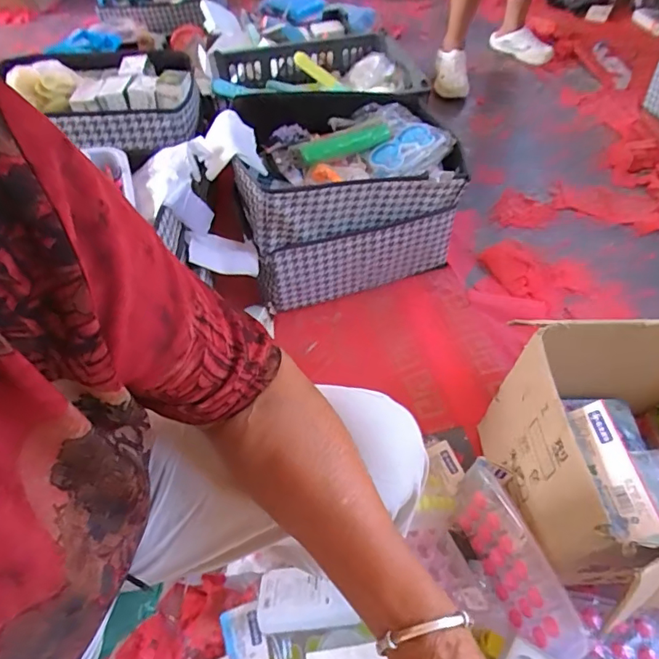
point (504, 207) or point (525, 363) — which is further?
point (504, 207)

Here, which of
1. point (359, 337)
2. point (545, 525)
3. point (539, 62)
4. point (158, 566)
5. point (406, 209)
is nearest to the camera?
point (158, 566)

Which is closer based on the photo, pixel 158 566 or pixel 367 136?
pixel 158 566

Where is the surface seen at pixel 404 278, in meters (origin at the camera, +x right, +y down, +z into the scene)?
(0.167, -0.113, 1.091)

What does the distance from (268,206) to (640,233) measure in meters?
0.95

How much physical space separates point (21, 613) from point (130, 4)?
194.1 centimetres

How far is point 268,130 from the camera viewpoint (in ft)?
3.33

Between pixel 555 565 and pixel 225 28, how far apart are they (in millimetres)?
1491

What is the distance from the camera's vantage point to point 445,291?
1081 mm

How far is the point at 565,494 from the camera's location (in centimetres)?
57.3

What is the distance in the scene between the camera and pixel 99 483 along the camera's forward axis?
0.24m

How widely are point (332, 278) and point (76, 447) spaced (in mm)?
807

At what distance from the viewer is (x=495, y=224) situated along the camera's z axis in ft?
4.01

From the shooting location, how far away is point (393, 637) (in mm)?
278

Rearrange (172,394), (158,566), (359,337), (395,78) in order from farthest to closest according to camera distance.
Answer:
(395,78) → (359,337) → (158,566) → (172,394)

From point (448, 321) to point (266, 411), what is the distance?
2.563ft

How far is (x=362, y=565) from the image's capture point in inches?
11.55

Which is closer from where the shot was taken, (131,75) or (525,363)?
(525,363)

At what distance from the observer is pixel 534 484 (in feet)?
2.11

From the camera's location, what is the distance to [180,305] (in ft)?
0.83

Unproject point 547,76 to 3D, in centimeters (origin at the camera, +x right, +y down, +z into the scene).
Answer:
(82.7, -96.1, 185.6)

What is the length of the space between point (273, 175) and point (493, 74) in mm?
1321

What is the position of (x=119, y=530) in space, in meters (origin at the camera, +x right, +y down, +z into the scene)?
(-0.116, 0.112, 0.271)
